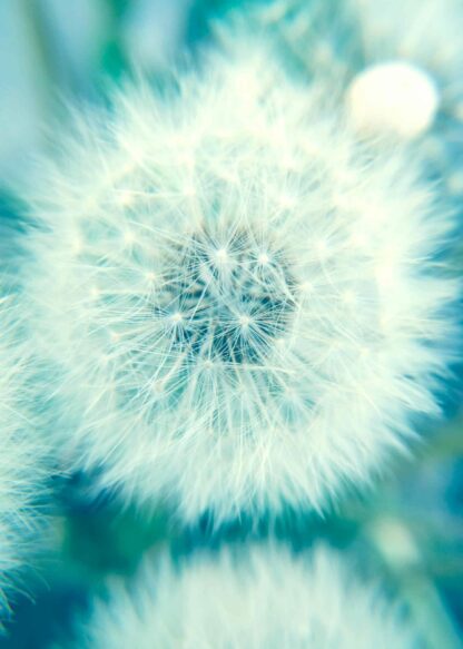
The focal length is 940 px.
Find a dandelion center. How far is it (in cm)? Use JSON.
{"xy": [227, 296], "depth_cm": 9.3}
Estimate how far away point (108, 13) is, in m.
0.12
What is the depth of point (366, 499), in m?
0.12
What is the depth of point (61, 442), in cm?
10.8
